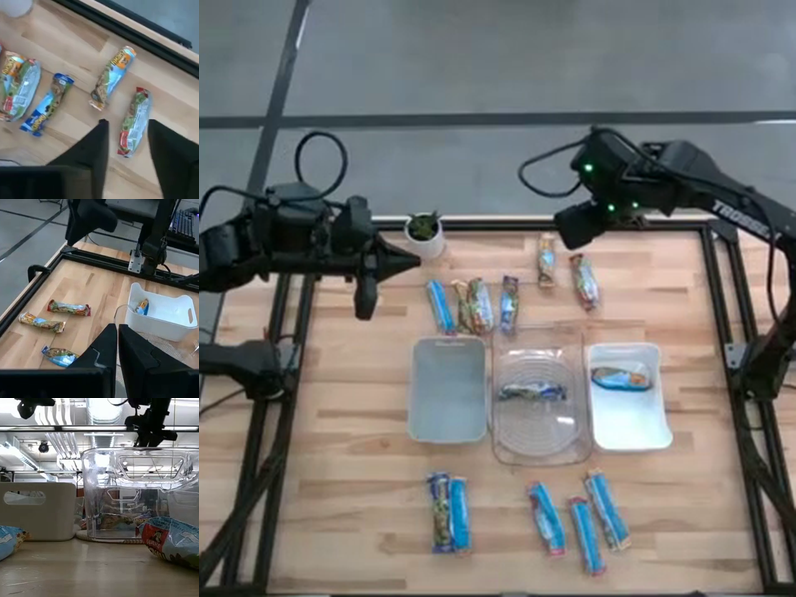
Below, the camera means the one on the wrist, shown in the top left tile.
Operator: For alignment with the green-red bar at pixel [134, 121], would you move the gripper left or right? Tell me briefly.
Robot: From what I can see, right.
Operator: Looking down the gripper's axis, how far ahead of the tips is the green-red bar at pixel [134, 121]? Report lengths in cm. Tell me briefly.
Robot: Around 19.5 centimetres to go.
